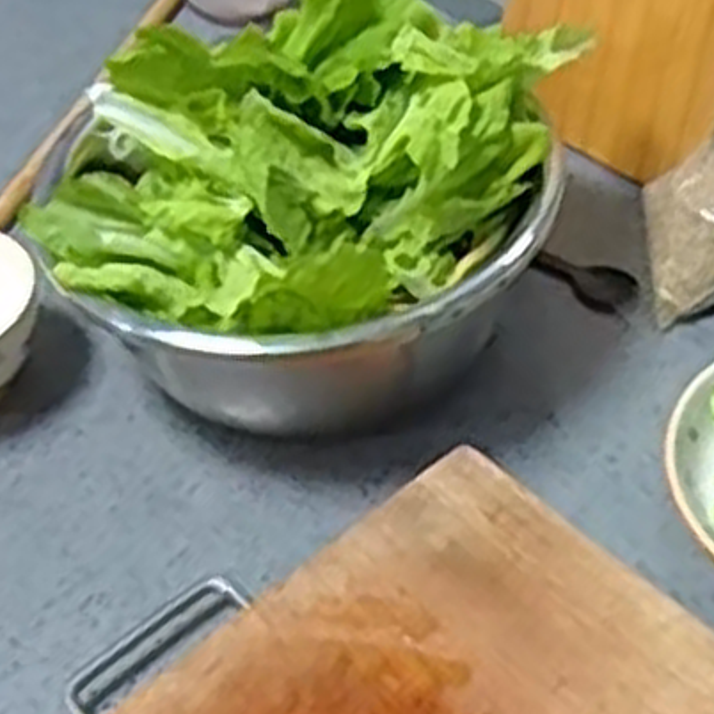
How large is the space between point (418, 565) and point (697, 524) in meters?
0.133

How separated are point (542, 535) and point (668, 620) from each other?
68 millimetres

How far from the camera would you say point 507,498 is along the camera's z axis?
2.094ft

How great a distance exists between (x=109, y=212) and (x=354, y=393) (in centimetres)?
15.6

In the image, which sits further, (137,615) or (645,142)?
(645,142)

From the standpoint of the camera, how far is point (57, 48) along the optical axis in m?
1.013

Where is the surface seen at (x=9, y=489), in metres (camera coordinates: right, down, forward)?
(-0.180, 0.068, 0.709)

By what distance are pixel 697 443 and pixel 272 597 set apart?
0.715 feet

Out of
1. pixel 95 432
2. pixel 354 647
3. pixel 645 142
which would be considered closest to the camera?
pixel 354 647

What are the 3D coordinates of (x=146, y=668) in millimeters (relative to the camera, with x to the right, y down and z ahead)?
(-95, 141, 626)

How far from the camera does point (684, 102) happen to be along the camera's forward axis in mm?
777

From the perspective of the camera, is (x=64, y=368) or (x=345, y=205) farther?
(x=64, y=368)

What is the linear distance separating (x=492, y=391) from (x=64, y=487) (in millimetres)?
229

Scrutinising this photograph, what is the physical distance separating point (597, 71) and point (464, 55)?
0.604 feet

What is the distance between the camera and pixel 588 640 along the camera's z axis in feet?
1.920

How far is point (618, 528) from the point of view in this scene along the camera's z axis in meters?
0.661

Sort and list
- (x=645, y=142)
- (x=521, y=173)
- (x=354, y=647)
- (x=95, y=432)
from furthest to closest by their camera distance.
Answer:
1. (x=645, y=142)
2. (x=95, y=432)
3. (x=521, y=173)
4. (x=354, y=647)

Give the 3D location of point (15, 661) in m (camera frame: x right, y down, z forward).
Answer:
(-0.158, 0.140, 0.638)

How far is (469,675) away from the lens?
0.584 metres

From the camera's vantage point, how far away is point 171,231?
2.121 feet

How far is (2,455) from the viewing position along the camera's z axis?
72.8 cm

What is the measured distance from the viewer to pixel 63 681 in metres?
0.626

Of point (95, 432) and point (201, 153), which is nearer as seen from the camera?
point (201, 153)
